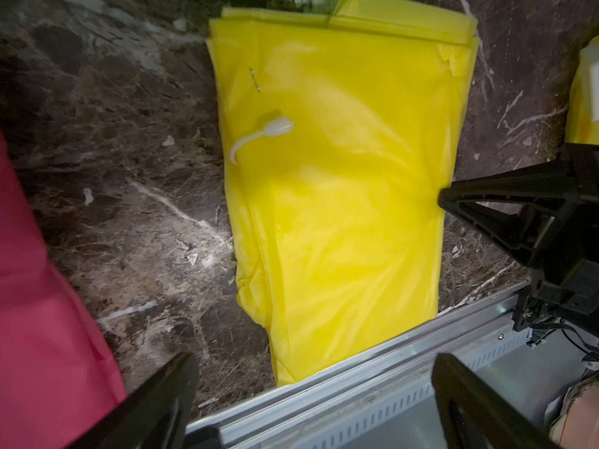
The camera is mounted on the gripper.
### Left or right of the gripper: the fabric at x=333, y=188?
right

### fingertips to the fabric at x=333, y=188, forward component along the tool axis only? Roughly is fine.
4 in

